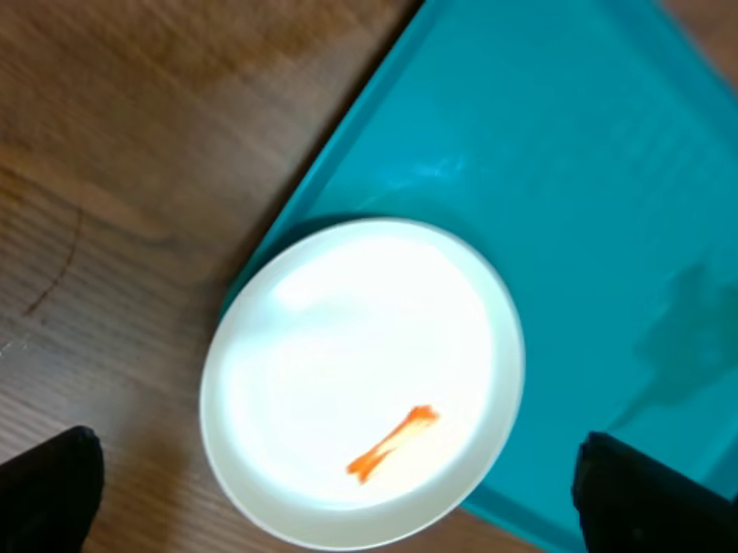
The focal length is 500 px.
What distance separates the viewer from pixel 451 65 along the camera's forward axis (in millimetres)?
269

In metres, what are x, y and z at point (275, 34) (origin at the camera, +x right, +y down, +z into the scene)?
(-0.046, -0.120, 0.244)

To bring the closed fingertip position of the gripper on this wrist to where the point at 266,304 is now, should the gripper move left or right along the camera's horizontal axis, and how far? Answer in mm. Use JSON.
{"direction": "left", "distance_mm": 49}

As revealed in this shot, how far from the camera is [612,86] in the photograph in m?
0.299

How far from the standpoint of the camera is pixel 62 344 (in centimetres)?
25.1

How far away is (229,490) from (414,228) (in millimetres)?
178

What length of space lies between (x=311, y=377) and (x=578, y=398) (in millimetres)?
188

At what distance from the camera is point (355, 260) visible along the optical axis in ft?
0.904

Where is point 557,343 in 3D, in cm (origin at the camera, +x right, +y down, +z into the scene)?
(12.2, 4.3, 33.1)

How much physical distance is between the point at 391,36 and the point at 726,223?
0.260 m

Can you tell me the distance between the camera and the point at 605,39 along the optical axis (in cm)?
29.0

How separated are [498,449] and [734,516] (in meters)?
0.269

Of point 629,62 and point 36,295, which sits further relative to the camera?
point 629,62

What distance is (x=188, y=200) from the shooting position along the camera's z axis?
0.824ft

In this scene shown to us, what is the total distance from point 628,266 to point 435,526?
8.49 inches

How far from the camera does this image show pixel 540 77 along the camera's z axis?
0.285m

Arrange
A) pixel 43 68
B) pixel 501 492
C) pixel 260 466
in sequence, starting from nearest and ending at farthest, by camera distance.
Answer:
pixel 43 68
pixel 260 466
pixel 501 492

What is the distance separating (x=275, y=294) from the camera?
0.876ft

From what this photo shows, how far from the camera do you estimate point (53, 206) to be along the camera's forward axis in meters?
0.234

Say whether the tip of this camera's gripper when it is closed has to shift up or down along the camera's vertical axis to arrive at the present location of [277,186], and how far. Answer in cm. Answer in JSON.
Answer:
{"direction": "up", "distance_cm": 8.2}

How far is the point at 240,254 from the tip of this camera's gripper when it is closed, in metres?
0.187

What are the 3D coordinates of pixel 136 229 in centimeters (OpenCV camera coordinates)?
(-11.9, -2.4, 24.7)

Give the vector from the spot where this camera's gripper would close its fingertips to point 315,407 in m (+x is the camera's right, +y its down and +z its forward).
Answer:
(-0.025, 0.043, 0.196)

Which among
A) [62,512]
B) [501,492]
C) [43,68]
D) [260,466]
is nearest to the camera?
[62,512]

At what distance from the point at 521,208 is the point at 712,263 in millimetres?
156

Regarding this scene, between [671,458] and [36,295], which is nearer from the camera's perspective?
[36,295]
